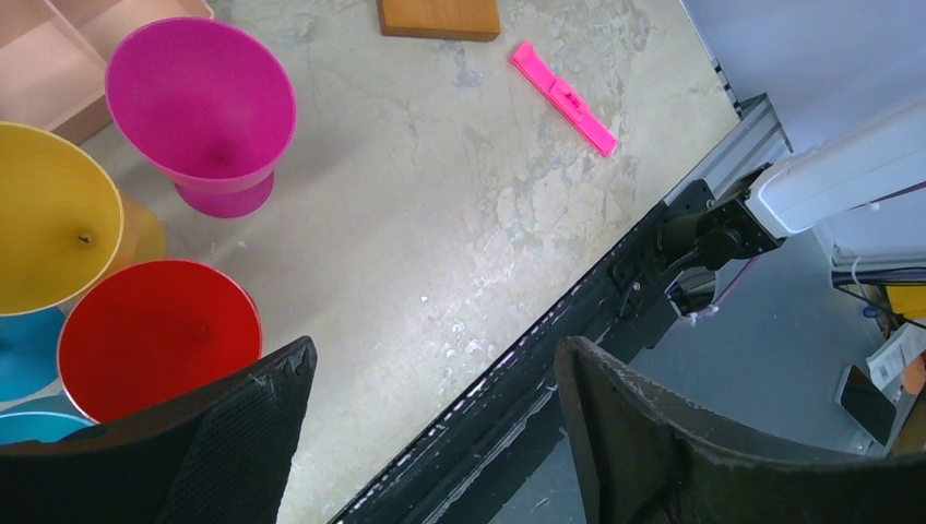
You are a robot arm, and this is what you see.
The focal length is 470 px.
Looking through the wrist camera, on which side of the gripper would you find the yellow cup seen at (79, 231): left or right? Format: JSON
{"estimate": "left"}
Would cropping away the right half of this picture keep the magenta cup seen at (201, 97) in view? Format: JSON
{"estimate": "yes"}
